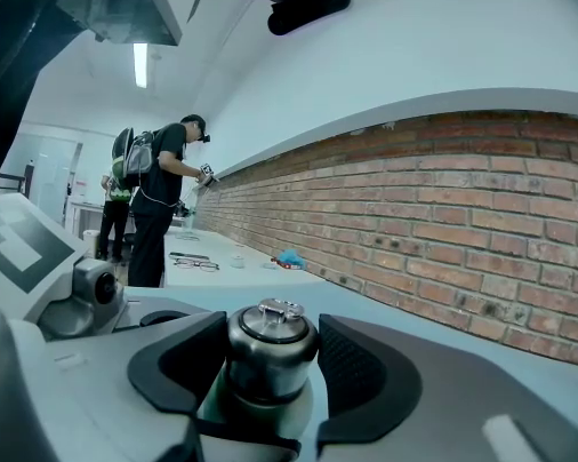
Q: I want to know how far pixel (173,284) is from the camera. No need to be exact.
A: 17 inches
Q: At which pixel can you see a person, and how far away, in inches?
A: (155,209), 36 inches
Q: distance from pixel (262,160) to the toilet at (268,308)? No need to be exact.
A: No toilet in this image
